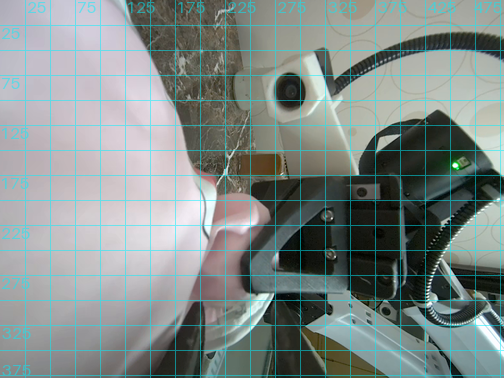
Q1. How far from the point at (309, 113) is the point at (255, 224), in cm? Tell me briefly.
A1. ~8.3 cm

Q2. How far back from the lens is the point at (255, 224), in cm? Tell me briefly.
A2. Estimated at 10.9 cm.

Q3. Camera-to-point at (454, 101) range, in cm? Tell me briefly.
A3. Roughly 42.1 cm from the viewpoint.

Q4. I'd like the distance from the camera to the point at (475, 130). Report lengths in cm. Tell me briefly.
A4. Approximately 43.1 cm.

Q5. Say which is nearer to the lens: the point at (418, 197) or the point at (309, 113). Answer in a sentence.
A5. That's the point at (309, 113).

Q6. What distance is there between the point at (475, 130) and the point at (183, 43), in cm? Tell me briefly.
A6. Approximately 53.3 cm.

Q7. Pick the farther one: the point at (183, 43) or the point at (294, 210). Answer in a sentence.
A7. That would be the point at (183, 43).

